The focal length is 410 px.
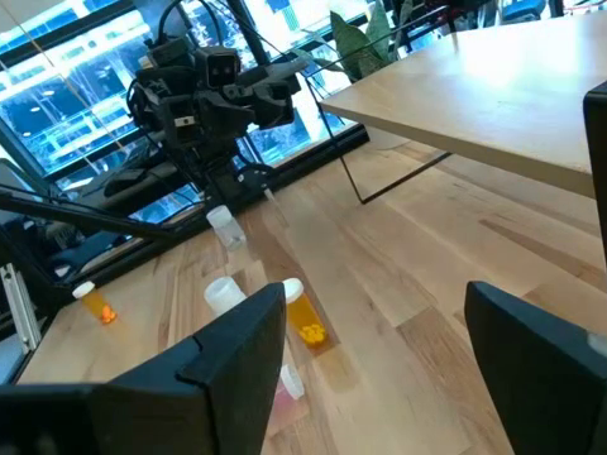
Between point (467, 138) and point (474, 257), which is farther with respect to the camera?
point (474, 257)

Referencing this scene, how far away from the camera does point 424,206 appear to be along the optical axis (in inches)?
18.73

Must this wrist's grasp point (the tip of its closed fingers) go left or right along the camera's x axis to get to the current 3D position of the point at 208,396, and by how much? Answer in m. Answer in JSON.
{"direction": "left", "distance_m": 0.035}

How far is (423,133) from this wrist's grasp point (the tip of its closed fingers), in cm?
18.2

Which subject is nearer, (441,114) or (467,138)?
(467,138)

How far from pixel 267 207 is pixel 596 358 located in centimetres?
66.0

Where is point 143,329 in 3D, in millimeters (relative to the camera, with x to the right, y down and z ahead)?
(-202, 130, 541)

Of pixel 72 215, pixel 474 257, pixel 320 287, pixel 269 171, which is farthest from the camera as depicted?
pixel 269 171

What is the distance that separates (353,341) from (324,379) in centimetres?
4.1

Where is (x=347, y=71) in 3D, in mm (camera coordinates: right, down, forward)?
(69, -243, 630)

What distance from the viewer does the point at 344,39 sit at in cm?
59.0

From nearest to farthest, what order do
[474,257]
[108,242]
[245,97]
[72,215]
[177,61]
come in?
[474,257], [245,97], [177,61], [72,215], [108,242]

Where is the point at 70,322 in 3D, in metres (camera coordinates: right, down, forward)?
(-0.361, 0.149, 0.670)

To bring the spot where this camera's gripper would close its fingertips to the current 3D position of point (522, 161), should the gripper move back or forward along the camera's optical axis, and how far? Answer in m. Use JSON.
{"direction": "forward", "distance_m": 0.067}

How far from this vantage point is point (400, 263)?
0.404 meters

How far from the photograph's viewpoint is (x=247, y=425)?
0.076m

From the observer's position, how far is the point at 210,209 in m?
0.756

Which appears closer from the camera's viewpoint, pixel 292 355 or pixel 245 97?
pixel 292 355

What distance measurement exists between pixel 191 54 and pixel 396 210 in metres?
0.367

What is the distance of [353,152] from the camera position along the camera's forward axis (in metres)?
0.749

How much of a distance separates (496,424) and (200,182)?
616mm

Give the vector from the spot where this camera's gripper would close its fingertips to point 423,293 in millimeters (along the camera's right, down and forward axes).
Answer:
(85, 40, 245)

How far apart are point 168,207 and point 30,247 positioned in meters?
0.340

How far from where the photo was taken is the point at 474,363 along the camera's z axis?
0.270 m

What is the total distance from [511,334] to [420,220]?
38.6cm

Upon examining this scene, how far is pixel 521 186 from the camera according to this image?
0.417 metres

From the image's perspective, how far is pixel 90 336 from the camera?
1.943 ft
